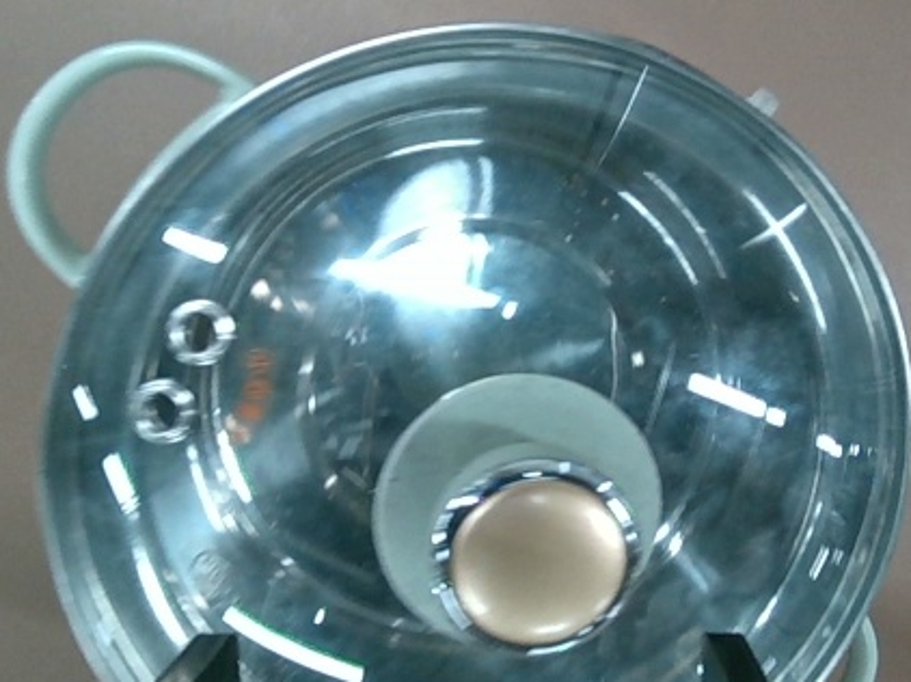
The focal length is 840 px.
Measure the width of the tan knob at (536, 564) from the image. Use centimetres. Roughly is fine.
About 4 centimetres, judging by the image.

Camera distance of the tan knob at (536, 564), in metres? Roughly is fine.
About 0.17 metres from the camera.

